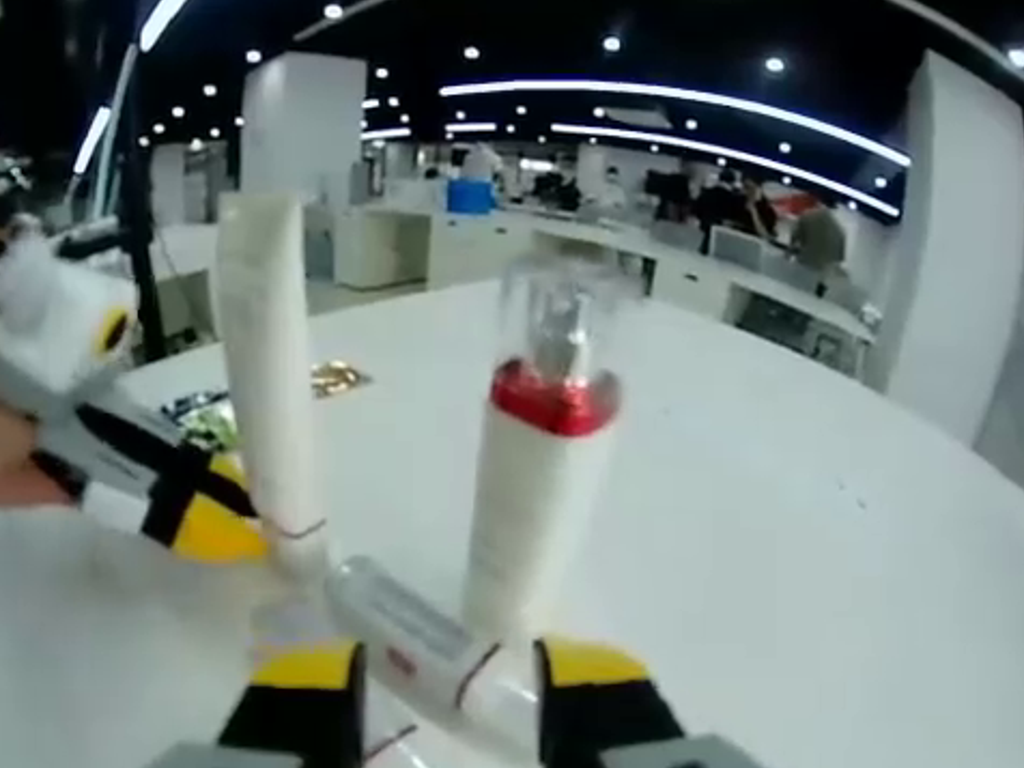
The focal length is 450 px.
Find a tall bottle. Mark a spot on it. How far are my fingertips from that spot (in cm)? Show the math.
Where the fingertips would meet: at (487, 631), depth ≈ 12.8 cm
Tall bottle: at (556, 384), depth ≈ 13.4 cm
Ahead = object depth − fingertip depth = 13.4 − 12.8 = 0.6 cm
Right of the fingertips ≈ 2.1 cm
Down from the fingertips ≈ -7.5 cm
Straight-line distance = √(ahead² + right² + down²) = √(0.6² + 2.1² + (-7.5)²) = 7.8 cm
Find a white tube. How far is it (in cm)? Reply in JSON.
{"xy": [263, 317], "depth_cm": 15.5}
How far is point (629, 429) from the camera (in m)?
0.414
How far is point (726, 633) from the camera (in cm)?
20.9
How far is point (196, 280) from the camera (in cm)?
163.2
